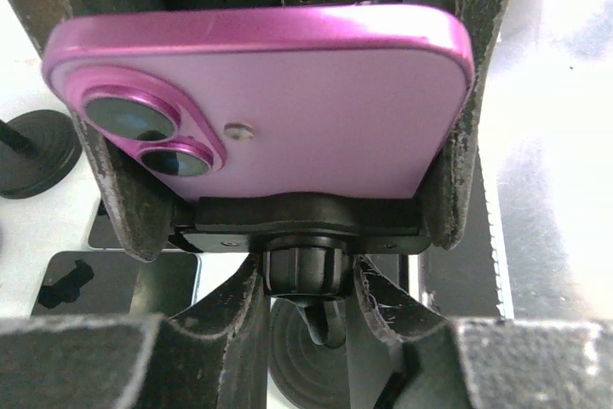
Prompt: how much further does the gripper need to advance to be level with the stand @ [29, 155]
[centimeters]
Response: Approximately 21.3 cm.

Prompt: So is the stand @ [29, 155] left of the fingers, or right of them?
Response: Left.

Prompt: The purple phone within 4.4 cm of the fingers' ends? True or false?
Response: False.

